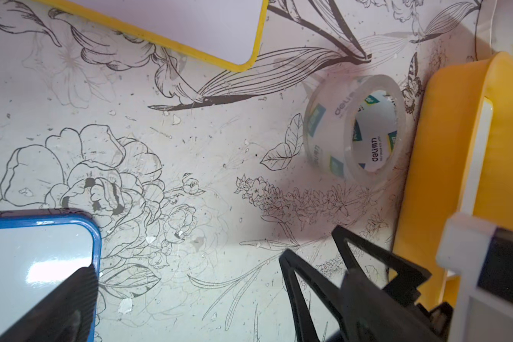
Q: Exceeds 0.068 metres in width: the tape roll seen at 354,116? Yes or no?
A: yes
